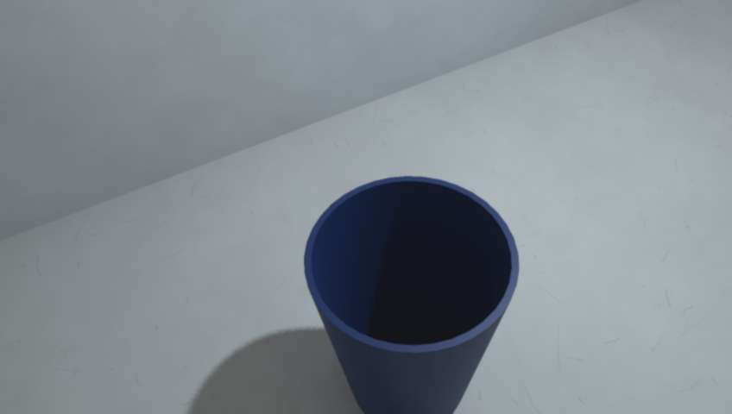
Is the cup seen at column 410, row 289 less than 80 centimeters out from the lens? Write 1 for yes and 0 for no. 1
The spot at pixel column 241, row 182: more than 65 centimeters from the lens or not? Write 1 for yes and 0 for no. 0
Which is nearer to the camera, would you say: the spot at pixel column 507, row 261 or the spot at pixel column 363, row 285? spot at pixel column 507, row 261
